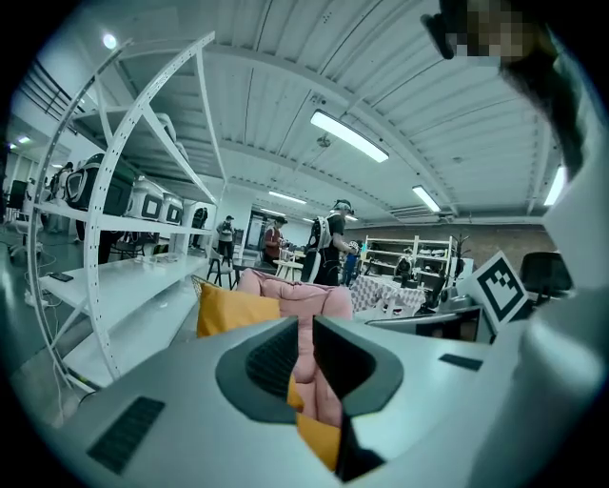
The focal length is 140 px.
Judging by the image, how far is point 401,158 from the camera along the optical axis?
2.01m

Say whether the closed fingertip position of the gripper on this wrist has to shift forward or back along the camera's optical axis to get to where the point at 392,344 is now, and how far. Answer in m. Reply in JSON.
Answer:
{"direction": "back", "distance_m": 0.056}

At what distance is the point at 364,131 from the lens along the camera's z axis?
1.69 metres

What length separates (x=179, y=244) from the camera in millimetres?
1759

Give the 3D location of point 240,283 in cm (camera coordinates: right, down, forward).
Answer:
(-34.3, 20.5, 71.3)

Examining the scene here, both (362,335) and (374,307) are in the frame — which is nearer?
(362,335)

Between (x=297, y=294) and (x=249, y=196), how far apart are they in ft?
16.56

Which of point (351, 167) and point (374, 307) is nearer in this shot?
point (374, 307)

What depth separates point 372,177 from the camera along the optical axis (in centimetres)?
292.3

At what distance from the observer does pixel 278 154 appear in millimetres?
2776

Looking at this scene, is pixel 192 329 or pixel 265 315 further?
pixel 192 329

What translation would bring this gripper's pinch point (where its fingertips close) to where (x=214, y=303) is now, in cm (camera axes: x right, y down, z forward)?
(-34.6, 16.6, 35.5)

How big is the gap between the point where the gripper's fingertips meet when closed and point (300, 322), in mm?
693

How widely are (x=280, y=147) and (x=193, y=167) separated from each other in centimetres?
167.5

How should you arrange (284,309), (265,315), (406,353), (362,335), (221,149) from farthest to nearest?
1. (221,149)
2. (284,309)
3. (265,315)
4. (362,335)
5. (406,353)

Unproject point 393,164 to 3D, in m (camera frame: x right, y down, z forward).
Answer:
(1.673, -1.525, 2.242)

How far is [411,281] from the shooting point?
1569 mm

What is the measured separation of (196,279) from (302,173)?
3056mm

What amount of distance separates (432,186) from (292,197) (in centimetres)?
371.3

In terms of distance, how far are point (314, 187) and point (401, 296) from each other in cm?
362.3

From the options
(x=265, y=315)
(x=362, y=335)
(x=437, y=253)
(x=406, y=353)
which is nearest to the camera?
(x=406, y=353)

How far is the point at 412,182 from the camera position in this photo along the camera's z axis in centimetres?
255.8

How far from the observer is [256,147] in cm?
258.9

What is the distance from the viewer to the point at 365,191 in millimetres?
3638

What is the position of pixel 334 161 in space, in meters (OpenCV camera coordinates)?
(0.614, -1.729, 2.684)

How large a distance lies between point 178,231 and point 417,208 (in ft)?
16.39

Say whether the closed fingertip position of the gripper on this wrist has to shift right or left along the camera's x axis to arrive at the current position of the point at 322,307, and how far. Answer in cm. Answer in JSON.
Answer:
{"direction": "right", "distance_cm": 8.8}
